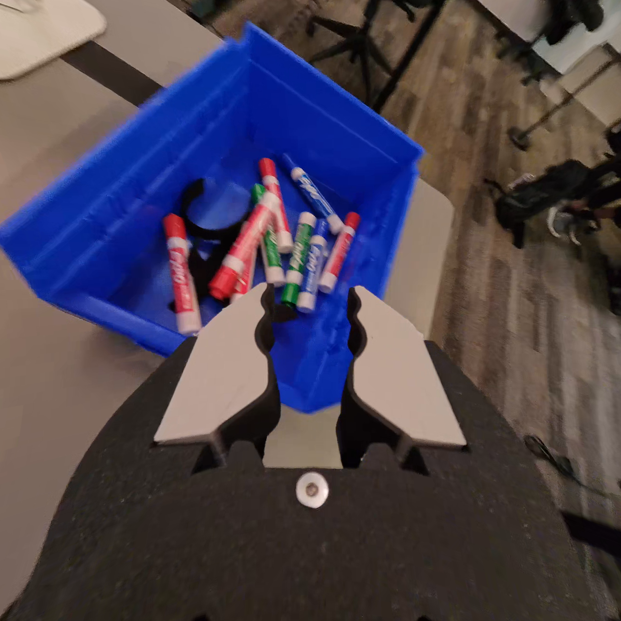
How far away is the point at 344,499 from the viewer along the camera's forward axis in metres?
0.048

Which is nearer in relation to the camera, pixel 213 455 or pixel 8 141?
pixel 213 455

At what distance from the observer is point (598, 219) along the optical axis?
76.74 inches

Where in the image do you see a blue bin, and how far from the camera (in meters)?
[111, 188], 0.179 meters

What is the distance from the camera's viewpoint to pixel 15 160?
0.234 meters

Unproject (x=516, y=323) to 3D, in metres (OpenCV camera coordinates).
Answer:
(1.224, 0.080, 1.547)

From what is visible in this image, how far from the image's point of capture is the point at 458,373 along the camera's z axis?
0.261ft

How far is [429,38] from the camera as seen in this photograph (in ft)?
7.353

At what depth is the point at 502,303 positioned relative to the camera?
5.119ft

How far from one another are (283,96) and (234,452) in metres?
0.345

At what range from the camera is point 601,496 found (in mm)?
1379

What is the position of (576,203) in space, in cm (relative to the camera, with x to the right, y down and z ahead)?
(194.8, -78.0, 190.8)

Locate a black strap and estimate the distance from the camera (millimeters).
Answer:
(192,224), 255 millimeters

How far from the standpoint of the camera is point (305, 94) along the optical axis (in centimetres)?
27.4

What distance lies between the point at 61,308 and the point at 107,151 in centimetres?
10.7

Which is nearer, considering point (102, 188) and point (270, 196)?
point (102, 188)

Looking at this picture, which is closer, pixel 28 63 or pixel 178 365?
pixel 178 365

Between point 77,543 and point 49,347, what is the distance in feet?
0.753

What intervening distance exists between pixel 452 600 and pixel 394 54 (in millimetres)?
2816
